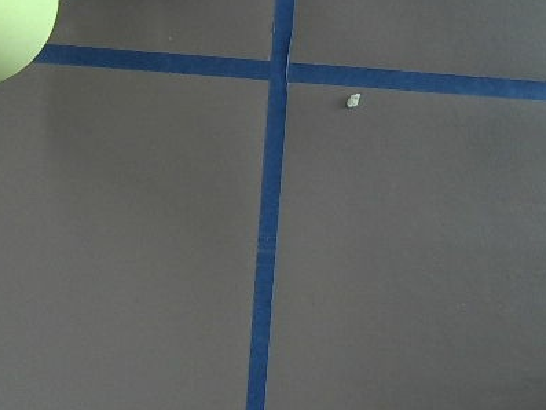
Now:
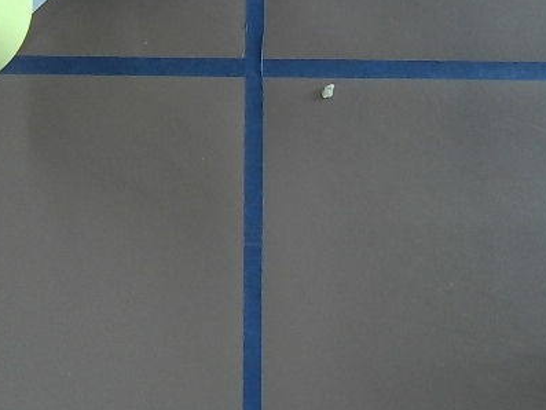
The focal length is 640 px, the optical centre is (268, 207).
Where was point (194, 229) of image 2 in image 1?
[208, 231]
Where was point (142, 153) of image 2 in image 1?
[160, 152]
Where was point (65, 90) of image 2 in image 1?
[85, 82]
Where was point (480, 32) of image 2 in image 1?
[515, 49]
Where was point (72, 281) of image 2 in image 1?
[82, 276]
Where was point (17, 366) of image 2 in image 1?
[23, 356]
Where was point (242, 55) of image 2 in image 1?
[268, 58]
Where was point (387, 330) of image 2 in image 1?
[395, 346]
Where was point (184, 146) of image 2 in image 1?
[203, 147]
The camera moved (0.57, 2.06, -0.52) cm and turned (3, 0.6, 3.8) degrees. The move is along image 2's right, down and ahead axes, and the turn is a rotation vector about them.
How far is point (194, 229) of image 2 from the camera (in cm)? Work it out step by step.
Same point in image 1: (208, 231)
Lens distortion: small
With the camera's turn undone = (208, 231) rotated by (-3, -0.6, -3.8) degrees = (204, 269)
Disparity in y = 269 - 229 = 40 px
Pixels from centre = 269 - 207 = 62 px
Depth = (focal length * move down - pixels from centre * move ahead) / disparity = (640 * 2.06 - 62 * (-0.52)) / 40 = (1318.4 - (-32.24)) / 40 = 1350.64 / 40 = 33.8 cm
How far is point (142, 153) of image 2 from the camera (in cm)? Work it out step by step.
Same point in image 1: (160, 152)
Lens distortion: small
With the camera's turn undone = (160, 152) rotated by (-3, -0.6, -3.8) degrees = (151, 193)
Disparity in y = 193 - 153 = 40 px
Pixels from centre = 193 - 207 = -14 px
Depth = (focal length * move down - pixels from centre * move ahead) / disparity = (640 * 2.06 - (-14) * (-0.52)) / 40 = (1318.4 - 7.28) / 40 = 1311.12 / 40 = 32.8 cm
